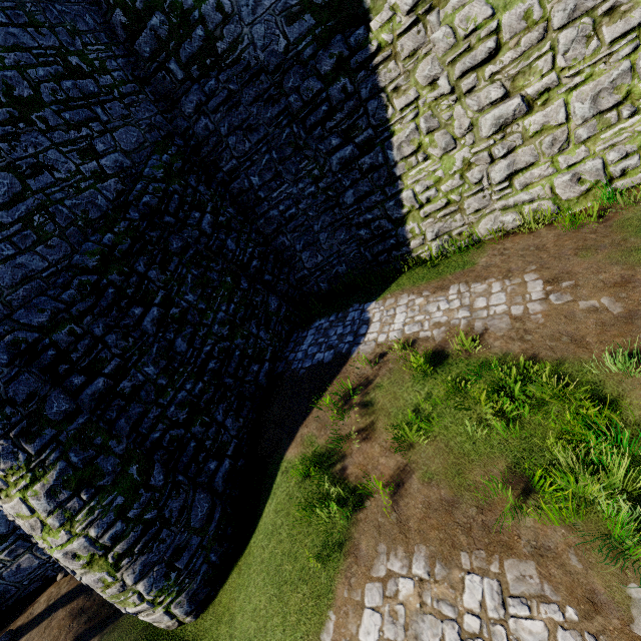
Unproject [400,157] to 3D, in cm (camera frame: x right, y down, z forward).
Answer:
(202, -412, 812)

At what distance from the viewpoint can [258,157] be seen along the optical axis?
9.28 meters

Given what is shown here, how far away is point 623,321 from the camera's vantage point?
494cm

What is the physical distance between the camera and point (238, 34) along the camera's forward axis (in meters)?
7.91

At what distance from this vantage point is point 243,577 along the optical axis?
5719mm

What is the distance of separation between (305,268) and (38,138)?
6870 mm

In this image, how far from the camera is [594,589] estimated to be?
337 cm

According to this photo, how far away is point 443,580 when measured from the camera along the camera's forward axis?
404 centimetres

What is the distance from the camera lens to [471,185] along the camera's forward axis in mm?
7949

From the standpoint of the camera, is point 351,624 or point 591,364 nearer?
point 351,624

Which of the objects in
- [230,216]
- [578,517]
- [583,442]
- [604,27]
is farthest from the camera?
[230,216]

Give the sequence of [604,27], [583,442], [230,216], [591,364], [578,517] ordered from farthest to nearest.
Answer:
[230,216] → [604,27] → [591,364] → [583,442] → [578,517]

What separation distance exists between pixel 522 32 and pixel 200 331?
9.15 meters

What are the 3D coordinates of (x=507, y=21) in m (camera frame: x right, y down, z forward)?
(3.62, -5.80, 6.22)

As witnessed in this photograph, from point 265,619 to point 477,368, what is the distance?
516 centimetres

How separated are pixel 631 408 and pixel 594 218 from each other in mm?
4522

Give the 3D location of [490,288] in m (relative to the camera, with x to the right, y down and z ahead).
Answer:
(3.64, -0.68, 6.87)

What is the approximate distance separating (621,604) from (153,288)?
8.70m

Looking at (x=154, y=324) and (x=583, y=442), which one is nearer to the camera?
(x=583, y=442)

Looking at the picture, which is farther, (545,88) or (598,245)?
(545,88)

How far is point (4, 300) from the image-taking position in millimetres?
5555

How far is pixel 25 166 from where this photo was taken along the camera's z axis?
625cm

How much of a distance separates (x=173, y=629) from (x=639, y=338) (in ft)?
30.2
